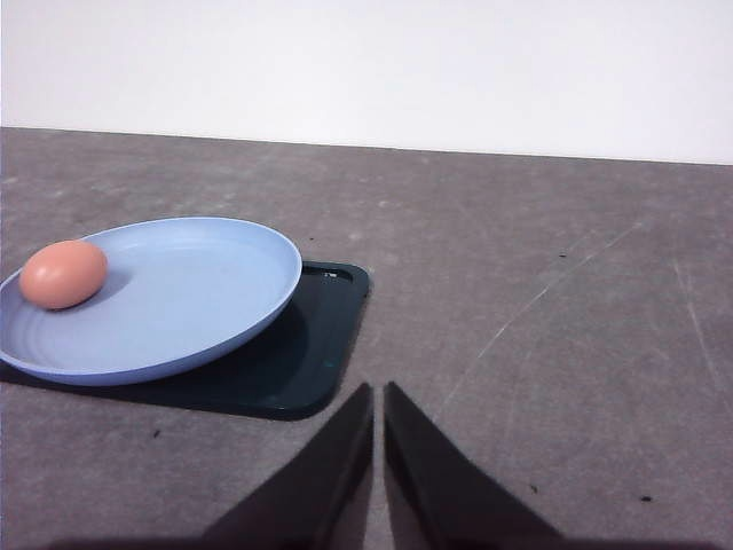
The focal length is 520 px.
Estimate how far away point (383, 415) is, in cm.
28.6
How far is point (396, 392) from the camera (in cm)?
11.6
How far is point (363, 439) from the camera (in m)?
0.094
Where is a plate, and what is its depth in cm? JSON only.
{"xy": [195, 285], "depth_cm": 38.7}
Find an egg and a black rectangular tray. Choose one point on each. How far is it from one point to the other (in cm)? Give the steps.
Egg: at (64, 274), depth ~ 34.3 cm
Black rectangular tray: at (283, 375), depth ~ 31.3 cm
Offset in the image plane ~ 16.1 cm
Depth offset = 34.3 - 31.3 = 3.0 cm
Total distance = sqrt(offset in the image plane**2 + depth offset**2) = sqrt(16.1**2 + 3.0**2) = 16.4 cm
